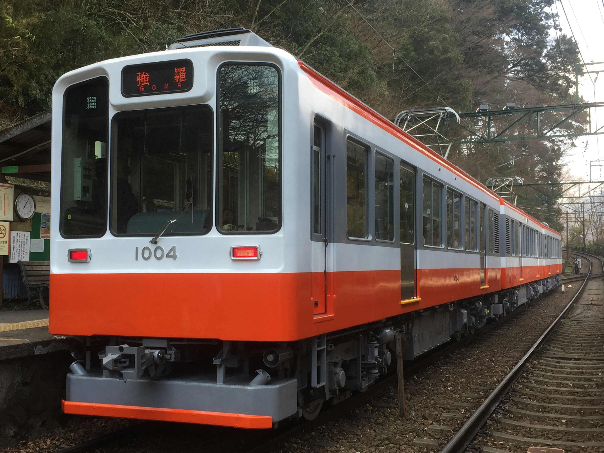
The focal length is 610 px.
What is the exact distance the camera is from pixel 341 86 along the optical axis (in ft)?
61.6

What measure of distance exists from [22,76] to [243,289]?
9.17 m

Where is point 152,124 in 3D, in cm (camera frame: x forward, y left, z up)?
(465, 114, 78)

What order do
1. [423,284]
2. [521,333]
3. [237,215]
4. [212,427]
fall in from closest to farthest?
[237,215] < [212,427] < [423,284] < [521,333]

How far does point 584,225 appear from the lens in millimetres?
65938

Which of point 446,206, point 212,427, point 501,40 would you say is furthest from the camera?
point 501,40

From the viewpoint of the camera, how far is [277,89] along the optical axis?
4410 mm

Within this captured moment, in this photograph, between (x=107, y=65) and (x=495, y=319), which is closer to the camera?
(x=107, y=65)

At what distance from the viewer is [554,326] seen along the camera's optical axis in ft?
47.6

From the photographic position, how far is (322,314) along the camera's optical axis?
466 cm

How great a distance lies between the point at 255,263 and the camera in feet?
13.9

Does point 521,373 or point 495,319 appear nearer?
point 521,373

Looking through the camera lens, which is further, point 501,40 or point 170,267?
point 501,40

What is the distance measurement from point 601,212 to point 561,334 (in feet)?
166

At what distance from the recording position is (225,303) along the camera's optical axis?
4.29 m

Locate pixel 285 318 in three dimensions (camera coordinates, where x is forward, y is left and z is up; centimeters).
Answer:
(416, 11, -63)

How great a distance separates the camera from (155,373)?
437 centimetres

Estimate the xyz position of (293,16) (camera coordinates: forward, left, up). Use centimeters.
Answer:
(1723, 25, 593)

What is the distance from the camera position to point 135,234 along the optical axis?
4605 millimetres

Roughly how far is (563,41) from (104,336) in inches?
1354

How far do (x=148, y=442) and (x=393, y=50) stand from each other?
58.1ft

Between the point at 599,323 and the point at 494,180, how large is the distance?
14.8 meters

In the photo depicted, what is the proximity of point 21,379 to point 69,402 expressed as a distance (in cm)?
98
